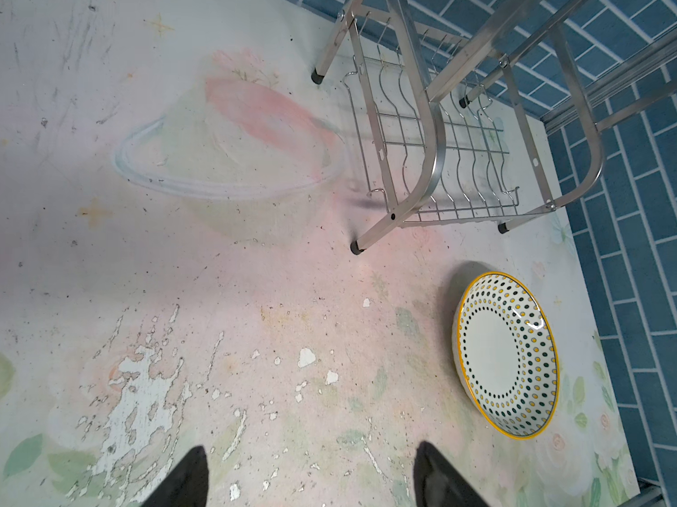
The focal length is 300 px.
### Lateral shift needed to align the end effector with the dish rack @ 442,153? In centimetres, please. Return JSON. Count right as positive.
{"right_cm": 10.8}

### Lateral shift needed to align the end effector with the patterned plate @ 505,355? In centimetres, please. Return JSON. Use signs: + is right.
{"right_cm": 28.2}

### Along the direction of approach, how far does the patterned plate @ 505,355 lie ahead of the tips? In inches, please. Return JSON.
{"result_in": 11.0}

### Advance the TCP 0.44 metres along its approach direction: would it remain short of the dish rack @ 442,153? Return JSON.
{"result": false}

